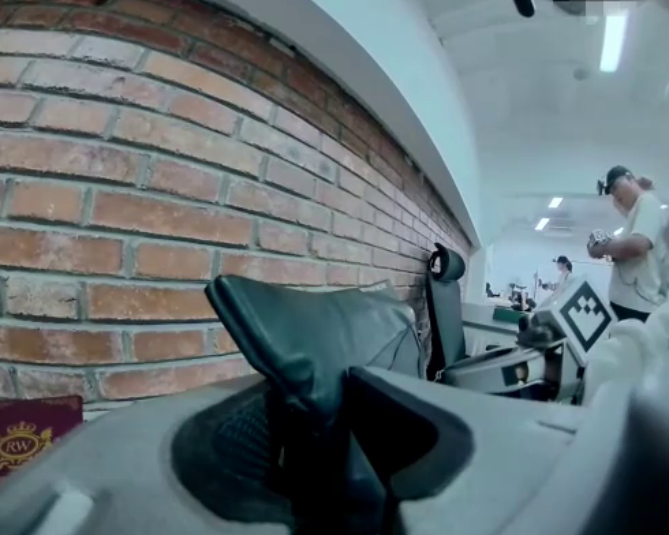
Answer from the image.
- straight-line distance the spot at x=141, y=213 to the spot at x=141, y=292 (inches): 4.1
- depth of the spot at x=478, y=303 (inches): 85.5
- camera depth of the spot at x=141, y=292 (inches): 8.0
- closest between the spot at x=159, y=156 and the spot at x=234, y=371: spot at x=159, y=156
- more distant: the spot at x=344, y=127 or the spot at x=141, y=213: spot at x=344, y=127
- the spot at x=437, y=108 camera distance (inches): 23.6
- real distance the spot at x=478, y=303 to the spot at x=344, y=127 (inches): 99.1
